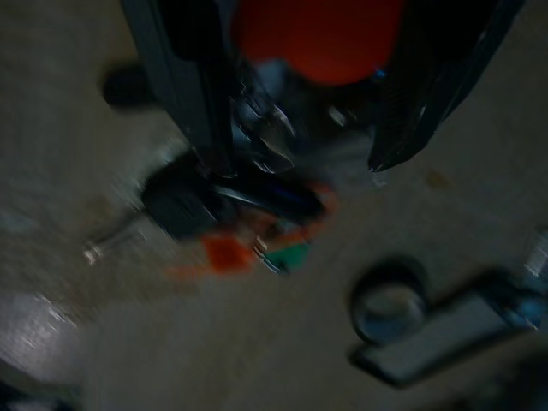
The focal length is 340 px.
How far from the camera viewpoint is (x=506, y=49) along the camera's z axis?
0.368 ft

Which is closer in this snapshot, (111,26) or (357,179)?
(111,26)

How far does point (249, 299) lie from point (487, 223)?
0.395 feet

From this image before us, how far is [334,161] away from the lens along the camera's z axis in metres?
0.129

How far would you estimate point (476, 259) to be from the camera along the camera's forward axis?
0.171m

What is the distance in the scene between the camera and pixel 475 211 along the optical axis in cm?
15.4

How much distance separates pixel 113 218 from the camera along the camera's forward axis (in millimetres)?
137

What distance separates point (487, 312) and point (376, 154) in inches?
5.96

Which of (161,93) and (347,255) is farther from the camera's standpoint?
(347,255)

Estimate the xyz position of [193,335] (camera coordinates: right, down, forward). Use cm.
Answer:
(-4.3, 6.8, 18.3)

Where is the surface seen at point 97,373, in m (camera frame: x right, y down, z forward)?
(-0.102, 0.095, 0.195)

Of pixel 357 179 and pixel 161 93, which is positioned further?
pixel 357 179

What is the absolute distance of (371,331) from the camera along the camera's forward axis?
7.19 inches

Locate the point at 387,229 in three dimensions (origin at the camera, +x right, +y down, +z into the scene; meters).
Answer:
(0.052, 0.009, 0.154)

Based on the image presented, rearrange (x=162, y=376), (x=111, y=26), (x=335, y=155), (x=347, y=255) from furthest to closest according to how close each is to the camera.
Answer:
(x=162, y=376), (x=347, y=255), (x=335, y=155), (x=111, y=26)

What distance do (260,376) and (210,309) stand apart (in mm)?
72

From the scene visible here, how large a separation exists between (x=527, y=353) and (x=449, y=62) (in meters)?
0.249

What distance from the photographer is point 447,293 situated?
18.4cm

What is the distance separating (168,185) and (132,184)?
18mm

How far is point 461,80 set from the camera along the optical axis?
0.069 metres

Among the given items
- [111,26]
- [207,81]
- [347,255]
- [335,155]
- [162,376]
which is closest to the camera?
[207,81]

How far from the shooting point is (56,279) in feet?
0.499

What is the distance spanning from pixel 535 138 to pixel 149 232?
0.162 m
